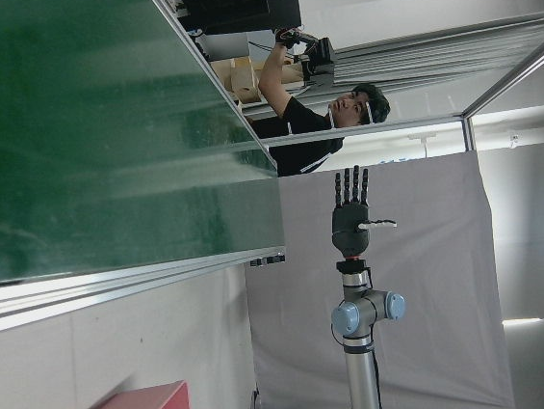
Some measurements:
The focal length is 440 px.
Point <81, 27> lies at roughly 0.279m from the camera.
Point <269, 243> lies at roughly 1.106m from the camera.
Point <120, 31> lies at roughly 0.341m from the camera.
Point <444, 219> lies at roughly 1.655m from the camera.
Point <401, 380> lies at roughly 1.636m from the camera.
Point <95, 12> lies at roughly 0.301m from the camera.
